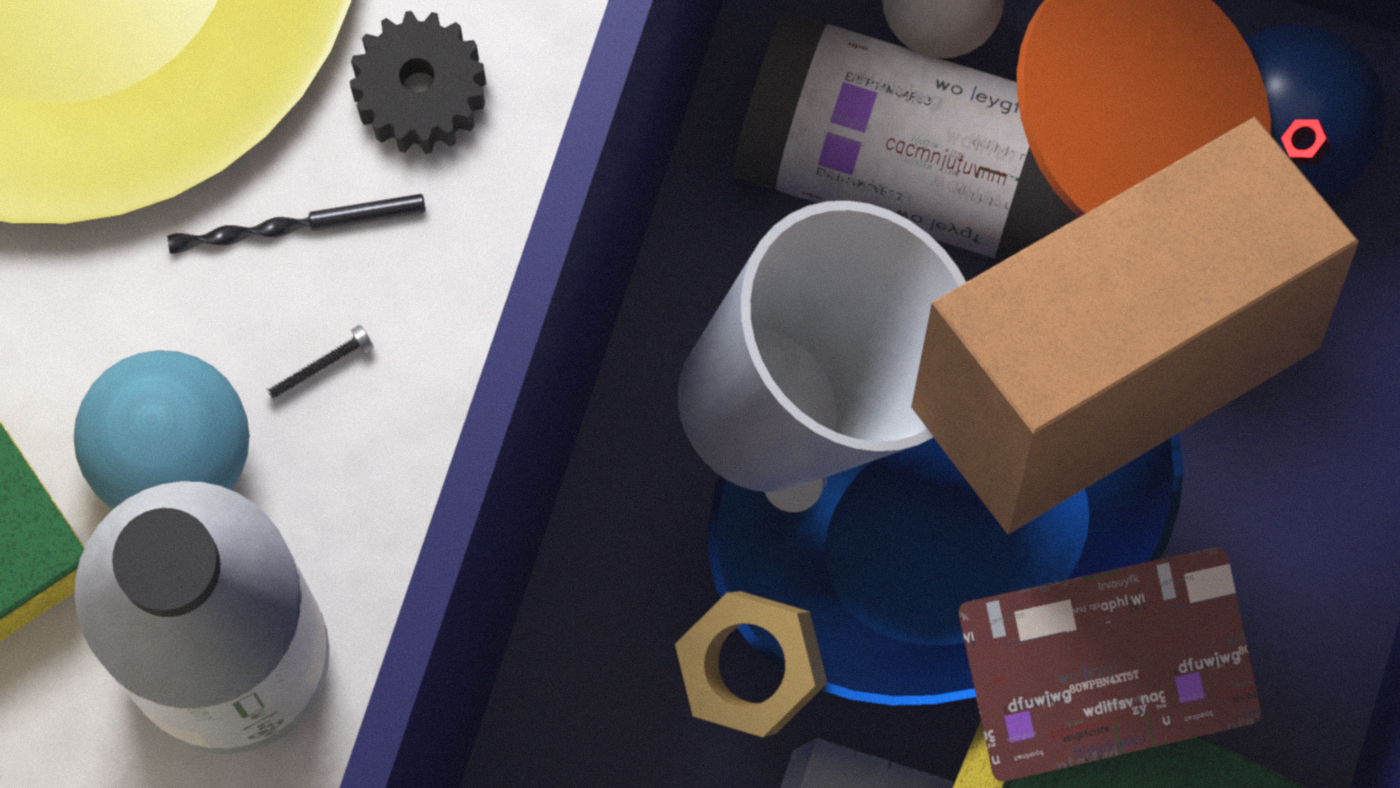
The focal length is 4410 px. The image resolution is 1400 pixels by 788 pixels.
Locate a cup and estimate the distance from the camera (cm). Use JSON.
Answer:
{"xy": [819, 348], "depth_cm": 138.1}

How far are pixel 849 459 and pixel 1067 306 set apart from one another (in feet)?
0.312

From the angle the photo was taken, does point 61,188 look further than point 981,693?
Yes

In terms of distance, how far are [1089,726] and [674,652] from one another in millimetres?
185

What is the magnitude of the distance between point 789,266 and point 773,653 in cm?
11.8

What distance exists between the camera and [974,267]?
147.1 cm

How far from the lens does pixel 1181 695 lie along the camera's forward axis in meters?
1.315

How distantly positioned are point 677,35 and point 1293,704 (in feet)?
0.988

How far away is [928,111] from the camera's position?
1.424 metres

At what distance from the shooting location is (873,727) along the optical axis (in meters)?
1.439

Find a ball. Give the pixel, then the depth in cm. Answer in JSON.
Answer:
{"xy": [159, 426], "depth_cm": 140.5}

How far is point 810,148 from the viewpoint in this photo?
1428 mm

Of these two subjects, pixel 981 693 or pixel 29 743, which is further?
pixel 29 743

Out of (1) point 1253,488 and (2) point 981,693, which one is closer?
(2) point 981,693

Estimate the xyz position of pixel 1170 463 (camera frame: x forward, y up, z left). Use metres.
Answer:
(1.349, -0.021, -0.144)

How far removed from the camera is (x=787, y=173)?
1.436m

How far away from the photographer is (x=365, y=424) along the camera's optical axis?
1.463m

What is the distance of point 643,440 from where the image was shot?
145.9 cm

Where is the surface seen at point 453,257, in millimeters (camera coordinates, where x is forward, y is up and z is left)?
(1475, 46, 82)
